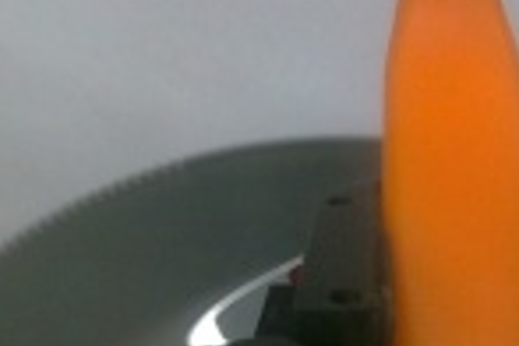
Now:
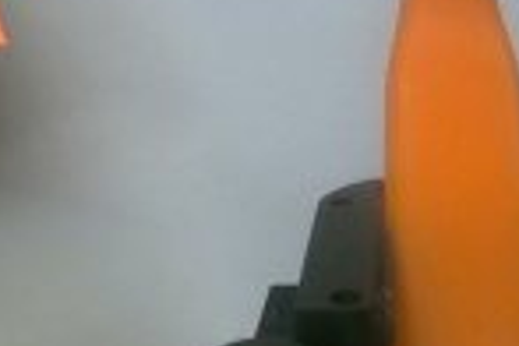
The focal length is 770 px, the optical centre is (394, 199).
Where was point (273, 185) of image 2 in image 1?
out of view
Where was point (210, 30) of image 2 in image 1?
out of view
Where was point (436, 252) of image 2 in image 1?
moved
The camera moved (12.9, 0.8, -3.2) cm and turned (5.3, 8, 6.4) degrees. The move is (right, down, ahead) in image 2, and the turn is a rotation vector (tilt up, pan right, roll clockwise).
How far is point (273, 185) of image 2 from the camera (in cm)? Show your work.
Same point in image 1: out of view, so can't triangulate
Depth by eye ~ 23.3 cm
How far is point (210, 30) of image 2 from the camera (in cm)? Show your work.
Same point in image 1: out of view, so can't triangulate
Depth by eye ~ 29.1 cm
